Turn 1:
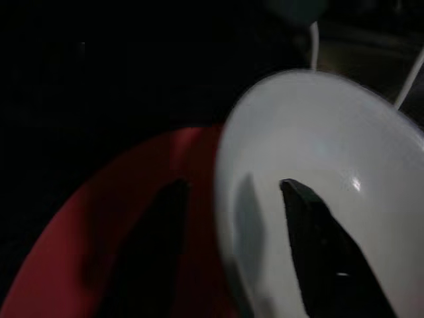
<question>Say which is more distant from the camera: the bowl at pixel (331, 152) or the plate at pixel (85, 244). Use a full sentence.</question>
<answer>Of the bowl at pixel (331, 152) and the plate at pixel (85, 244), the camera is farther from the bowl.</answer>
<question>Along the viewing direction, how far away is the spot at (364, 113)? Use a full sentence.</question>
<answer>The z-distance from the camera to the spot at (364, 113) is 0.173 m.</answer>
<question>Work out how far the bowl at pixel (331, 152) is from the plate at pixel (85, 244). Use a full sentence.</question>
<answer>From the bowl at pixel (331, 152) to the plate at pixel (85, 244) it is 0.147 m.</answer>
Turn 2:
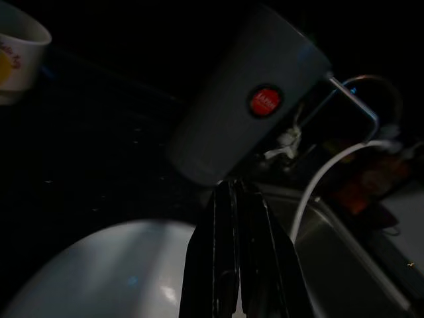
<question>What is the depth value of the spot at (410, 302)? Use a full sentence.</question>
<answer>In this image, the depth of the spot at (410, 302) is roughly 0.596 m.</answer>
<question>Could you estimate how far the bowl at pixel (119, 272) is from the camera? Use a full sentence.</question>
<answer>Along the camera's viewing axis, the bowl at pixel (119, 272) is 0.201 m out.</answer>
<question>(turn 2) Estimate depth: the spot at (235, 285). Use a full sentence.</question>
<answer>The estimated depth of the spot at (235, 285) from the camera is 0.069 m.</answer>
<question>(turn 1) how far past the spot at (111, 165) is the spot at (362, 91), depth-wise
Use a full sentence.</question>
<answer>Relative to the spot at (111, 165), the spot at (362, 91) is further back by 0.047 m.</answer>
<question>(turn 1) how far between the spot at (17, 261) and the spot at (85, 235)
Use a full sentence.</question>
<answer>The distance of the spot at (17, 261) from the spot at (85, 235) is about 0.027 m.</answer>
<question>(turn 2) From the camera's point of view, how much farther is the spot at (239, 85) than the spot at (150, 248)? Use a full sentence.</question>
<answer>Subtracting the depth of the spot at (150, 248) from that of the spot at (239, 85) gives 0.132 m.</answer>
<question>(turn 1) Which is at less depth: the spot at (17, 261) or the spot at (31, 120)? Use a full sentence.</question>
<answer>Between the spot at (17, 261) and the spot at (31, 120), the one more in the foreground is the spot at (17, 261).</answer>
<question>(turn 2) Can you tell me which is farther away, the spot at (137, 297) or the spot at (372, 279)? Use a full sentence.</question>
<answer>Looking at the spot at (137, 297) and the spot at (372, 279), the one further back is the spot at (372, 279).</answer>
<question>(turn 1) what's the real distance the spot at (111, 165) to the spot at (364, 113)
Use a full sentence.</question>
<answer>The 3D distance between the spot at (111, 165) and the spot at (364, 113) comes to 0.156 m.</answer>
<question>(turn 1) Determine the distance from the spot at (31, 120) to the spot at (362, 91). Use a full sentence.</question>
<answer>The segment joining the spot at (31, 120) and the spot at (362, 91) has a length of 0.193 m.</answer>
